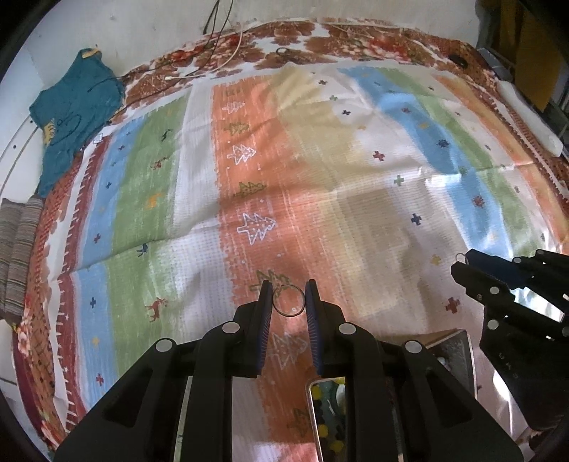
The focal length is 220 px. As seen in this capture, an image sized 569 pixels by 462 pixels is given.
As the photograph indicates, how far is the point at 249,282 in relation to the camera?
0.218 meters

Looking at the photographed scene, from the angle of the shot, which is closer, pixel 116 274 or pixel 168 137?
pixel 116 274

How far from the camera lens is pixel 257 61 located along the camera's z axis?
0.453 meters

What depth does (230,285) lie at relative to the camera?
0.709 ft

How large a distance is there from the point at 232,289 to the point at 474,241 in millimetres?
314

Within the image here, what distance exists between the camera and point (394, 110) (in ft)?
1.086

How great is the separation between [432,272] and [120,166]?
1.740 feet

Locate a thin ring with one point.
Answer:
[289, 300]

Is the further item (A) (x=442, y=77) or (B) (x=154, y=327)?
(A) (x=442, y=77)

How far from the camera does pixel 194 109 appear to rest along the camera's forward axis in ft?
1.183

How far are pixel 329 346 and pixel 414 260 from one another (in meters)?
0.192

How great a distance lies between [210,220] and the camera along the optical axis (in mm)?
238

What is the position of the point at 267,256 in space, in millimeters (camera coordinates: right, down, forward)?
(-22, 23, 231)

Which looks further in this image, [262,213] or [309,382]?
[262,213]

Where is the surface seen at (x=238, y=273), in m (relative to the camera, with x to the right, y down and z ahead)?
(-0.052, 0.041, 0.222)

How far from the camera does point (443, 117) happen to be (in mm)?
333

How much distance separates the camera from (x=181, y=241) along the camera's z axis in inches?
8.89

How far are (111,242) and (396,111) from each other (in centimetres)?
53.4
